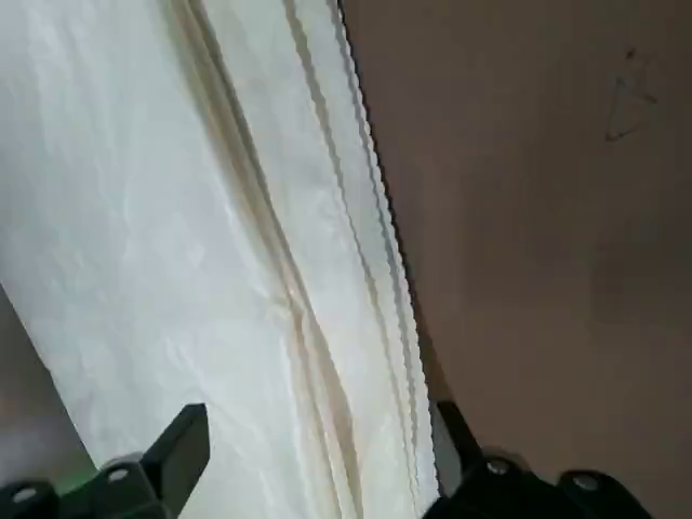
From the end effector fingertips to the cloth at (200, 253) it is 15.4cm.
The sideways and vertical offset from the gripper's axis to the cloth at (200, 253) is 8.6cm left and 4.6cm up.
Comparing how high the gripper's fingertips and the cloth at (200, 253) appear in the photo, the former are lower.
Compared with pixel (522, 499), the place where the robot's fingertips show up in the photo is higher.
